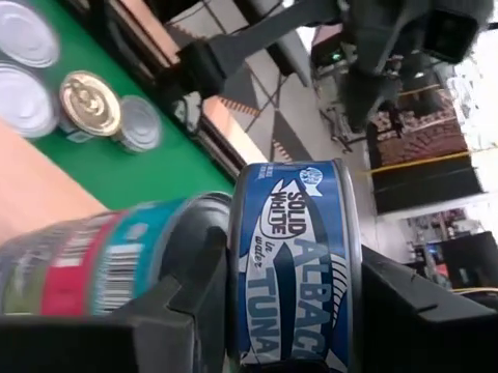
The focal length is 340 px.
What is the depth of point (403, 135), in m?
5.200
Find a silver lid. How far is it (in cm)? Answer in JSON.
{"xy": [6, 87], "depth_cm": 35.2}
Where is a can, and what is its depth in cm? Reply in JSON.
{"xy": [294, 236], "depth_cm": 9.0}
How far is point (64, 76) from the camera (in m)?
0.441
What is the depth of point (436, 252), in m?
3.283
